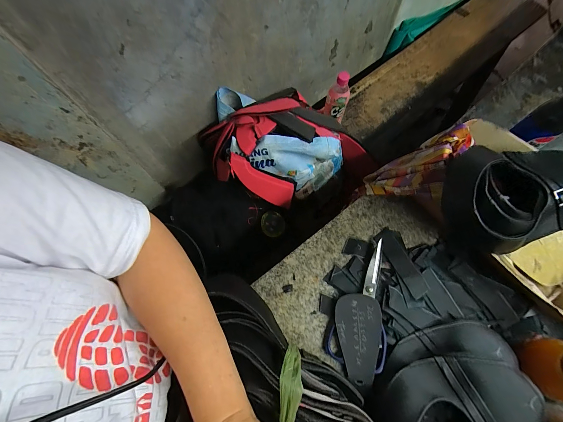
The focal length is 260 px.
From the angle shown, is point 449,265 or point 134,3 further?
point 134,3

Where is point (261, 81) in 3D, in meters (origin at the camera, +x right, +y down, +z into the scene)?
(-0.059, -0.377, 0.754)

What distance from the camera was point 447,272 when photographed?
0.400 m

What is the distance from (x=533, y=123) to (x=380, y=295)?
1.286 ft

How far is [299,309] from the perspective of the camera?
400mm

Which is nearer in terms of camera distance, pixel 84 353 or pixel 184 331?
pixel 84 353

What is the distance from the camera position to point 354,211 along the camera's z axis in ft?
1.494

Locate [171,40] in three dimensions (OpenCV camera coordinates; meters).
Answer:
(-0.217, -0.337, 0.512)

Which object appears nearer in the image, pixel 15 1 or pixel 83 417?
pixel 83 417

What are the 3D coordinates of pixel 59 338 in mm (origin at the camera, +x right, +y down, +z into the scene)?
(-165, 95, 193)

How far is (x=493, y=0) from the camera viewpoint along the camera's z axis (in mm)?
1048

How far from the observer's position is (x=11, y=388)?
16.7 centimetres

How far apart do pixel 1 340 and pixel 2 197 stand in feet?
0.300

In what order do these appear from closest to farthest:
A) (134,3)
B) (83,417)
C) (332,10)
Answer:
(83,417)
(134,3)
(332,10)

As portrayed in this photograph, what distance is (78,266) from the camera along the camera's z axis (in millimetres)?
228

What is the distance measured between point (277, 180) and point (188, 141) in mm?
304

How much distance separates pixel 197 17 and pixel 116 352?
1.946 feet

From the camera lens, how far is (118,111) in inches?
21.79

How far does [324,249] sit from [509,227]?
0.786 feet

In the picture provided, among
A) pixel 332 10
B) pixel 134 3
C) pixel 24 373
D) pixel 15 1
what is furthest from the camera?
pixel 332 10

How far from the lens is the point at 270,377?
10.49 inches

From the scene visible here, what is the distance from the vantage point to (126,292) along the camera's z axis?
28.2 cm

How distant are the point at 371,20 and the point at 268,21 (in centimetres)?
45.2
